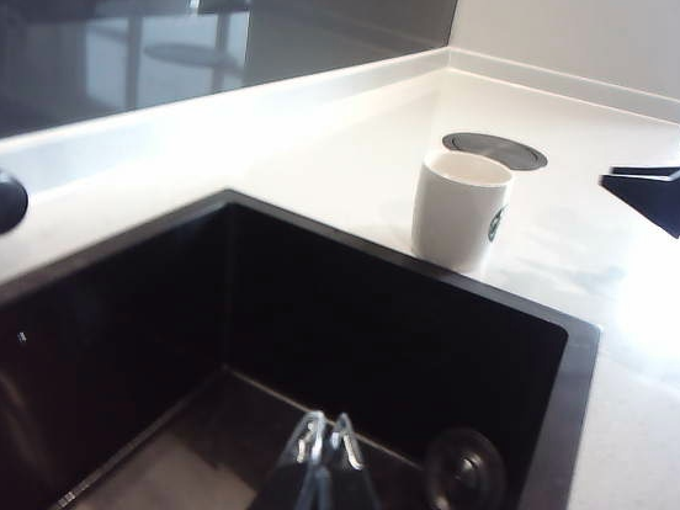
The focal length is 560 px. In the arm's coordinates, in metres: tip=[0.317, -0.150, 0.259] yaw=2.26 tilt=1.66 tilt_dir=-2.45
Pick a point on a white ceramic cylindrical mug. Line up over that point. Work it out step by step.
White ceramic cylindrical mug: pixel (463, 190)
Going straight down, the gripper lands: below the picture
Offset right in the picture ≈ 0.087 m
Offset up in the picture ≈ 0.389 m
Picture right, in the arm's axes = (cos(yaw), sin(yaw)) = (cos(2.26), sin(2.26)) = (-0.636, 0.772)
Picture up, in the arm's axes = (-sin(yaw), cos(yaw)) = (-0.772, -0.636)
Move = offset right × picture right + offset up × picture up = 0.087 × (-0.636, 0.772) + 0.389 × (-0.772, -0.636) = (-0.356, -0.180) m
Goal = tip + move = (0.317, -0.150) + (-0.356, -0.180) = (-0.039, -0.330) m
Length of the move = √((-0.356)² + (-0.180)²) = 0.399 m
Lined up before the move (within 0.02 m)? 0.399 ≥ 0.02, so no
